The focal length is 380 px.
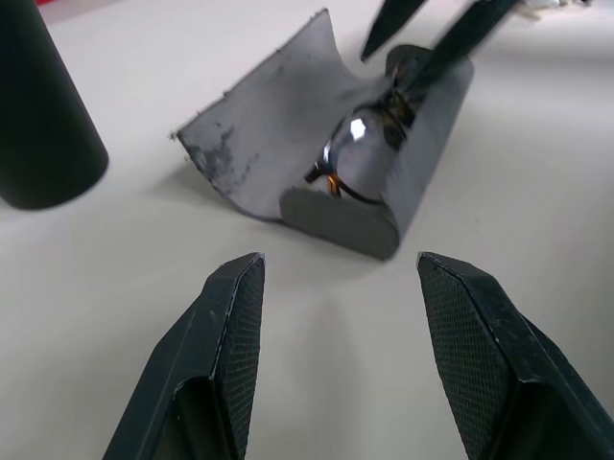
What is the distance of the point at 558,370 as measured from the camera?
0.059m

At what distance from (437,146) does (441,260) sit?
117 mm

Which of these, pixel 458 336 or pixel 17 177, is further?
pixel 17 177

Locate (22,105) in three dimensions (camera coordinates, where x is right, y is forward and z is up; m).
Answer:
(-0.132, 0.175, 0.059)

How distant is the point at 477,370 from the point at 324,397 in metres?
0.066

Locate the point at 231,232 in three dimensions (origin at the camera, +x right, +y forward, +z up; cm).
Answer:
(-3.6, 18.4, 0.0)

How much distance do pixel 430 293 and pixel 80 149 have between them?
0.198 m

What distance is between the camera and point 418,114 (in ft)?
0.578

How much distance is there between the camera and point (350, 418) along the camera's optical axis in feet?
0.381

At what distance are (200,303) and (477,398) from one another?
54 millimetres

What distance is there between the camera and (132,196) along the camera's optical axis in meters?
0.206

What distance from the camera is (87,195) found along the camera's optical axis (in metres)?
0.211

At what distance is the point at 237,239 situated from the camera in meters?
0.182

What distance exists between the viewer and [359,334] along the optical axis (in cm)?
14.1

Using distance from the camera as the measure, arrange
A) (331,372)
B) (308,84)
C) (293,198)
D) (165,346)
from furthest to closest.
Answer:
(308,84)
(293,198)
(331,372)
(165,346)

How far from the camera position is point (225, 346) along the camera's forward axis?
0.214 feet

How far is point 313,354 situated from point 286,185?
0.311 feet

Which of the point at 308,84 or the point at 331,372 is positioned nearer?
the point at 331,372

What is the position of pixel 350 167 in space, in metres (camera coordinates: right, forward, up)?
(0.022, 0.187, 0.032)

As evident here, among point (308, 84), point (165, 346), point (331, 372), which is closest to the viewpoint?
point (165, 346)

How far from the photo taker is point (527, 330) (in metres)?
0.065

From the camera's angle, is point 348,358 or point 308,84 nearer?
point 348,358

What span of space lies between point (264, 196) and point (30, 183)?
125 mm
